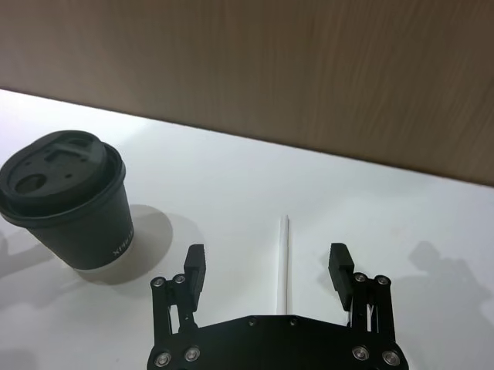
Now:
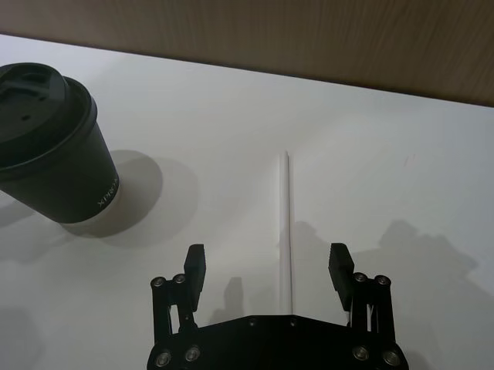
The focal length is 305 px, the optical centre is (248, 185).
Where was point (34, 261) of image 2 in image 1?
[46, 304]
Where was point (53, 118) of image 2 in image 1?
[90, 177]
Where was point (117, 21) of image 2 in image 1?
[147, 93]
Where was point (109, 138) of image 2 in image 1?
[128, 193]
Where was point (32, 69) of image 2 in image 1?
[78, 136]
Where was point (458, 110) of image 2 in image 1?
[446, 186]
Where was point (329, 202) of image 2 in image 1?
[325, 265]
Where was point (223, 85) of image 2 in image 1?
[234, 152]
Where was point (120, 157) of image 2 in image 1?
[136, 211]
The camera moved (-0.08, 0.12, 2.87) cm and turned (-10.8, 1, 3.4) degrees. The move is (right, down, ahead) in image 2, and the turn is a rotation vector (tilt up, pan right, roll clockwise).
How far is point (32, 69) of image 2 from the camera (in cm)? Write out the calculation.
In image 1: (78, 136)
Lens distortion: small
Corrected for the turn = (78, 136) rotated by (10.8, -1, -3.4) degrees = (58, 85)
Disparity in x = 58 - 32 = 26 px
Pixels from centre = 58 - 248 = -190 px
Depth = (focal length * move right - pixels from centre * move ahead) / disparity = (305 * (-0.08) - (-190) * 2.87) / 26 = (-24.4 - (-545.3)) / 26 = 520.9 / 26 = 20.0 cm
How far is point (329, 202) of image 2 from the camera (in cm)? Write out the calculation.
In image 1: (325, 265)
Lens distortion: small
Corrected for the turn = (325, 265) rotated by (10.8, -1, -3.4) degrees = (320, 201)
Disparity in x = 320 - 329 = -9 px, too small to triangulate
Depth ~ 26.5 cm
